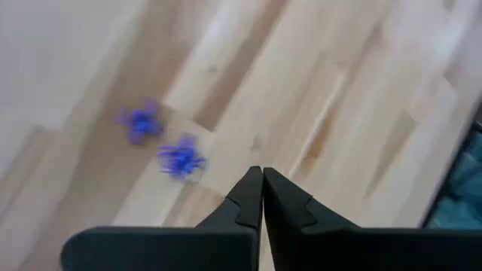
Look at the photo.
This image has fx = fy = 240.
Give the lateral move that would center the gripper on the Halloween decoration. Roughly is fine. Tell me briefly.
Probably 57 mm to the left.
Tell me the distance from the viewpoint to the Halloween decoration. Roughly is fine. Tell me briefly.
Estimated at 181 mm.
